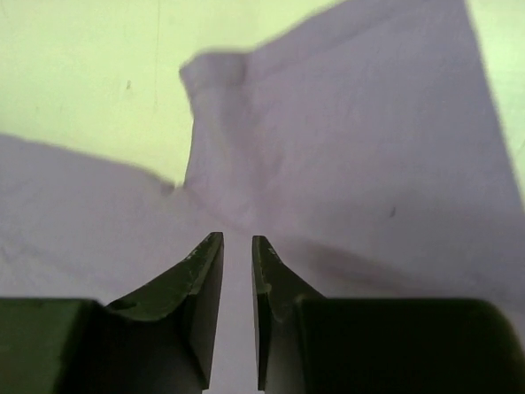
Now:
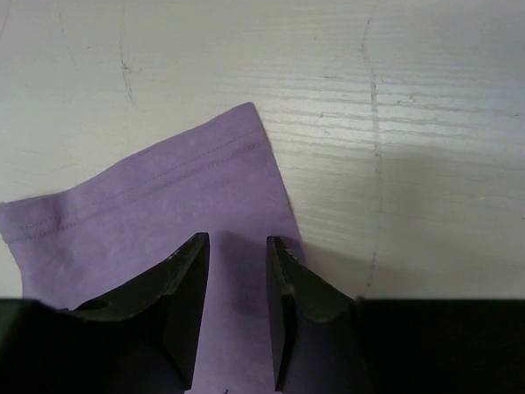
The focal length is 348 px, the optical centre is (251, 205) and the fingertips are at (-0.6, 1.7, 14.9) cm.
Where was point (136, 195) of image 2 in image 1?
[321, 45]
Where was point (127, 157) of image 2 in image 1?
[314, 14]
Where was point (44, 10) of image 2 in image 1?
out of view
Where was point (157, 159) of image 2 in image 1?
[345, 13]
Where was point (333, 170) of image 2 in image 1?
out of view
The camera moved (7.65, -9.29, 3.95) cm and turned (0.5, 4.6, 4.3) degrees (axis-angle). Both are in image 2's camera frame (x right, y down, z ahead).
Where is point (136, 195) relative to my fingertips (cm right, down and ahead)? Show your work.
Match in image 1: (321, 45)
Lens distortion: small
Corrected for the turn = (321, 45) rotated by (-0.5, -4.6, -4.3) degrees = (280, 47)
Shift in y = 47 - 195 = -148 px
Pixels from centre = 47 - 205 = -158 px
Depth = (focal length * move down - pixels from centre * move ahead) / shift = (348 * (-9.29) - (-158) * 3.95) / (-148) = (-3232.92 - (-624.1)) / (-148) = -2608.82 / (-148) = 17.6 cm
Right of the camera = (x - centre x) * depth / focal length = (136 - 251) * 17.6 / 348 = -5.8 cm
Down from the camera = (y - centre y) * depth / focal length = (195 - 205) * 17.6 / 348 = -0.5 cm
Offset = (right, down, depth) - fingertips = (-5.8, -0.5, 17.6) - (-0.6, 1.7, 14.9) = (-5.2, -2.2, 2.7) cm
Is that point where the fingertips would close? no
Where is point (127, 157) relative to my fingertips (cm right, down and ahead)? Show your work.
Match in image 1: (314, 14)
Lens distortion: small
Corrected for the turn = (314, 14) rotated by (-0.5, -4.6, -4.3) degrees = (271, 17)
Shift in x = 271 - 127 = 144 px
Pixels from centre = 271 - 251 = 20 px
Depth = (focal length * move right - pixels from centre * move ahead) / shift = (348 * 7.65 - 20 * 3.95) / 144 = (2662.2 - 79) / 144 = 2583.2 / 144 = 17.9 cm
Right of the camera = (x - centre x) * depth / focal length = (127 - 251) * 17.9 / 348 = -6.4 cm
Down from the camera = (y - centre y) * depth / focal length = (157 - 205) * 17.9 / 348 = -2.5 cm
Offset = (right, down, depth) - fingertips = (-6.4, -2.5, 17.9) - (-0.6, 1.7, 14.9) = (-5.8, -4.2, 3.0) cm
Is that point where the fingertips would close? no
